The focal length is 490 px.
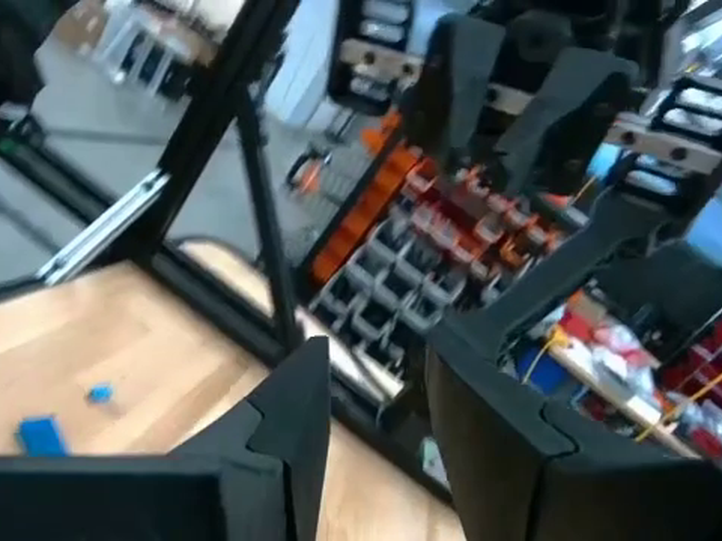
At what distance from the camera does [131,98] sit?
4024 mm

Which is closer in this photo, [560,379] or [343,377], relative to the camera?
[343,377]

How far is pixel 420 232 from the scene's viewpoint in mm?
2112

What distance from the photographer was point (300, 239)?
8.937ft

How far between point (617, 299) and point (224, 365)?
459.6 centimetres

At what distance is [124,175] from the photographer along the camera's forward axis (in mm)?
2743

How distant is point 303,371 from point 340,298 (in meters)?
2.101

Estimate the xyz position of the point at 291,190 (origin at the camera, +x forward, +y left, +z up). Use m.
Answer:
(4.115, 0.605, 0.688)

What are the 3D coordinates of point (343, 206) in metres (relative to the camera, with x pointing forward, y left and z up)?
(2.497, 0.094, 0.329)

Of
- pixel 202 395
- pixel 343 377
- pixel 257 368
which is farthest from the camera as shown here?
pixel 343 377

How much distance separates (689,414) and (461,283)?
1156 millimetres

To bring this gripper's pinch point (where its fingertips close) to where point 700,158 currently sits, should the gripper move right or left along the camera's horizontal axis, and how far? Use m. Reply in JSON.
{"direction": "right", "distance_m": 0.138}

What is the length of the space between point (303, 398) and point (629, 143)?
20.5 cm

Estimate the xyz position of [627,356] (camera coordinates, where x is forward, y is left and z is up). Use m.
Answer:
(2.326, -1.240, -0.404)

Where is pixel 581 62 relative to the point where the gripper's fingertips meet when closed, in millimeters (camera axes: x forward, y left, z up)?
(88, -84, 102)

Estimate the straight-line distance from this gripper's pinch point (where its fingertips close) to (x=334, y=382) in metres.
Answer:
0.450

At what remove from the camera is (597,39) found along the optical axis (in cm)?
21.9

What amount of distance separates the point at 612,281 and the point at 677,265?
53.7 centimetres

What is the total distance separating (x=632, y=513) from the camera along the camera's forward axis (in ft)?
0.147

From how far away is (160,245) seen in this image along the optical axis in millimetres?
534

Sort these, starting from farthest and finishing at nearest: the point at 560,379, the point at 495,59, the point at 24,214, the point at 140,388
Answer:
the point at 560,379 → the point at 24,214 → the point at 140,388 → the point at 495,59

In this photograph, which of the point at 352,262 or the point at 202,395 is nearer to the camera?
the point at 202,395

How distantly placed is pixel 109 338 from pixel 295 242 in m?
2.341

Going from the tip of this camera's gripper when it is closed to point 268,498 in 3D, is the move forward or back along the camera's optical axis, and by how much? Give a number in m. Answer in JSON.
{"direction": "back", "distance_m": 0.063}

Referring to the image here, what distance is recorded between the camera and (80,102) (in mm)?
3220

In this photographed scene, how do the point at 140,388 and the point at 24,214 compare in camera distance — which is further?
the point at 24,214

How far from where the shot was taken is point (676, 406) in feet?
7.148
